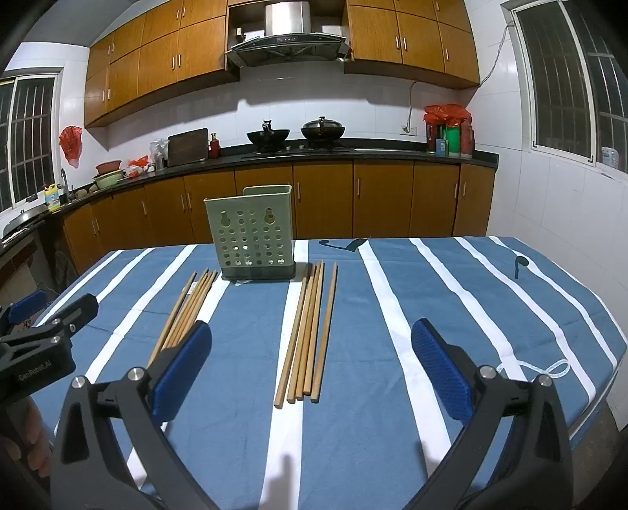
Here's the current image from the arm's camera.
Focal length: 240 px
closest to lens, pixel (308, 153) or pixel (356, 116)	pixel (308, 153)
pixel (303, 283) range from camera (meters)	0.38
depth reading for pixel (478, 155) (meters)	1.56
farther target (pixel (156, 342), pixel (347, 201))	pixel (347, 201)
